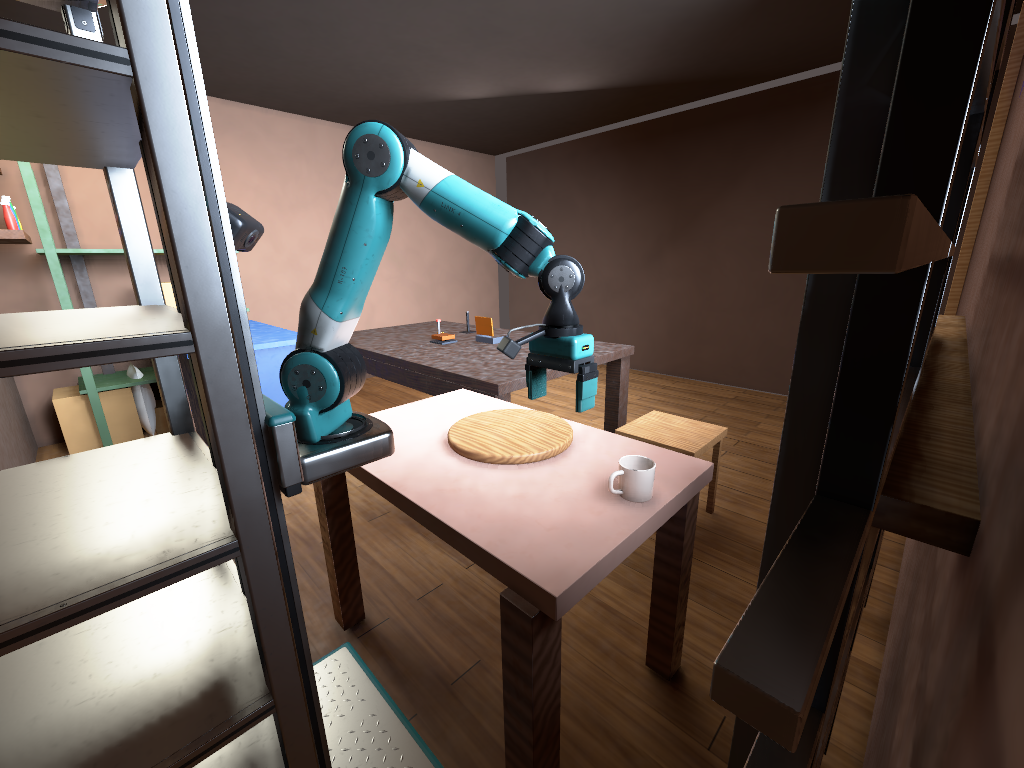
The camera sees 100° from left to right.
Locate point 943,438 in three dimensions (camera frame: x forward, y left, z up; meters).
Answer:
(0.570, -0.573, -0.072)

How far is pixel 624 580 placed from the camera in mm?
1721

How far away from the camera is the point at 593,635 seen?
57.94 inches

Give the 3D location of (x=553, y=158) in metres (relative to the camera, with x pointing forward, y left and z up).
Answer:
(5.244, -0.507, 2.757)

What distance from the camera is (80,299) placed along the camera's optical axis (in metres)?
3.161

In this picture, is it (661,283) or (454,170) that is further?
(454,170)

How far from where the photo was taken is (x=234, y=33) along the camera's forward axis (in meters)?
2.552

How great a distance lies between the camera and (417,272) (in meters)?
5.101

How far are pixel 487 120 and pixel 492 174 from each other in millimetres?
1433

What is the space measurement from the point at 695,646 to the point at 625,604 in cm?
26.2

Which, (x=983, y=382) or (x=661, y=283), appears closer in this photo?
(x=983, y=382)

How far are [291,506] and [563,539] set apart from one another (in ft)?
6.521

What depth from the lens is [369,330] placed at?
3338 mm

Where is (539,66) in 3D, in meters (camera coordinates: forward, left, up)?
(3.065, -0.196, 2.268)

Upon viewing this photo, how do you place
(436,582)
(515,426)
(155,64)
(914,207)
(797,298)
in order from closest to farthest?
(914,207), (155,64), (515,426), (436,582), (797,298)

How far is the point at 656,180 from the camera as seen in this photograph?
4419 millimetres

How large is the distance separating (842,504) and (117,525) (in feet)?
2.719

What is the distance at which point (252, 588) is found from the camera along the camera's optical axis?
0.553m

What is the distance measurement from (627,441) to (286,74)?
362.1 cm

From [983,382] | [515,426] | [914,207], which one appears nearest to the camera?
[914,207]

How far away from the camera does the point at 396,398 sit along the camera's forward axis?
4128 millimetres

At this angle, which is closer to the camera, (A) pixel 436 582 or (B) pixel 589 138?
(A) pixel 436 582

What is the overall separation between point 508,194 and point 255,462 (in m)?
5.991
